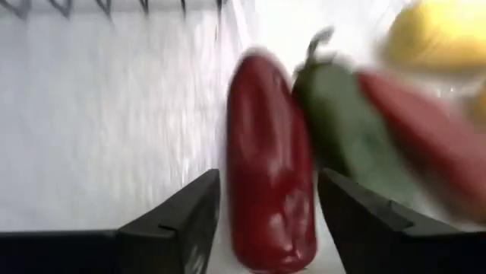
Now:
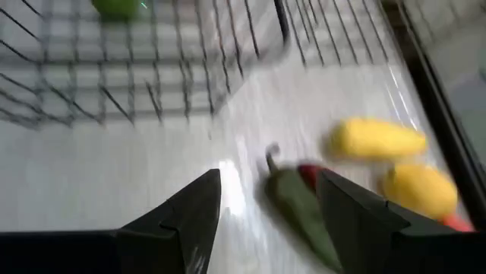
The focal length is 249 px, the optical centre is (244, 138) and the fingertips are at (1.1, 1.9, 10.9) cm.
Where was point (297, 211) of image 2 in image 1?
[338, 123]
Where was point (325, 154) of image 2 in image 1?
[384, 61]
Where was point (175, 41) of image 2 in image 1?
out of view
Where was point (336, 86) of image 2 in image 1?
out of view
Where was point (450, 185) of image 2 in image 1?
out of view
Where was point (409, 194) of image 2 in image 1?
out of view
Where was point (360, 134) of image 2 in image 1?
[443, 21]
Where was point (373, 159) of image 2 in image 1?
[461, 70]
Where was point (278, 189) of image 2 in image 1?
[314, 85]
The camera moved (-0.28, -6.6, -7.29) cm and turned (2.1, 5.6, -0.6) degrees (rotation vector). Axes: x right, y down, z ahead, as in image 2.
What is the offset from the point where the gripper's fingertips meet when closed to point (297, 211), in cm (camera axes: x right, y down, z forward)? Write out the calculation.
Same point in image 1: (338, 123)
Lens distortion: small
Without the rotation = (338, 123) rotated by (-2.1, -5.6, 0.6) degrees = (311, 133)
Shift in y = 133 − 211 = -78 px
Pixels from centre = 133 − 138 = -5 px
Depth = (focal length × move down − pixels from centre × move ahead) ÷ shift = (249 × (-6.6) − (-5) × (-7.29)) ÷ (-78) = (-1643.4 − 36.45) ÷ (-78) = -1679.85 ÷ (-78) = 21.5 cm
Right of the camera = (x − centre x) × depth ÷ focal length = (297 − 244) × 21.5 ÷ 249 = 4.6 cm
Down from the camera = (y − centre y) × depth ÷ focal length = (211 − 138) × 21.5 ÷ 249 = 6.3 cm
Offset = (right, down, depth) − fingertips = (4.6, 6.3, 21.5) − (1.1, 1.9, 10.9) = (3.5, 4.4, 10.6) cm
Between the fingers? no
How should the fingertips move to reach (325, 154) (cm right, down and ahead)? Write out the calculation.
Same point in image 1: (384, 61)
Lens distortion: small
Without the rotation = (384, 61) rotated by (-2.1, -5.6, 0.6) degrees = (353, 76)
Shift in y = 76 − 154 = -78 px
Pixels from centre = 76 − 138 = -62 px
Depth = (focal length × move down − pixels from centre × move ahead) ÷ shift = (249 × (-6.6) − (-62) × (-7.29)) ÷ (-78) = (-1643.4 − 451.98) ÷ (-78) = -2095.38 ÷ (-78) = 26.9 cm
Right of the camera = (x − centre x) × depth ÷ focal length = (325 − 244) × 26.9 ÷ 249 = 8.8 cm
Down from the camera = (y − centre y) × depth ÷ focal length = (154 − 138) × 26.9 ÷ 249 = 1.7 cm
Offset = (right, down, depth) − fingertips = (8.8, 1.7, 26.9) − (1.1, 1.9, 10.9) = (7.7, -0.2, 16.0) cm
Between the fingers? no
